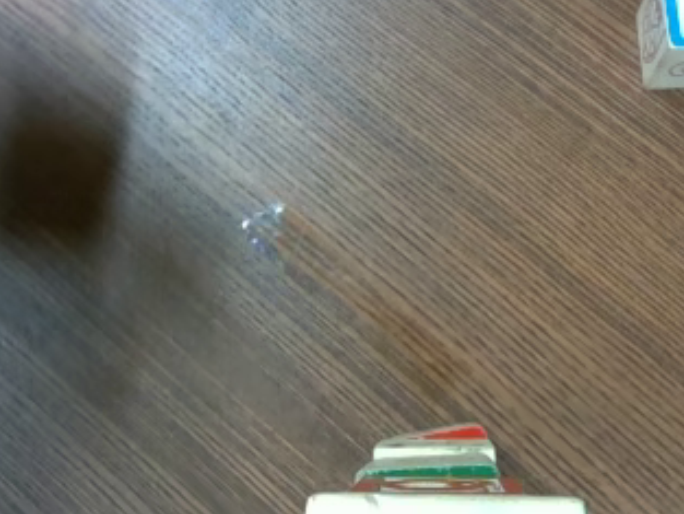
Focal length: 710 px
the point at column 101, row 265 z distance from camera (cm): 26
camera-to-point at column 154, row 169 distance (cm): 26
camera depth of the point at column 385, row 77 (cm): 26
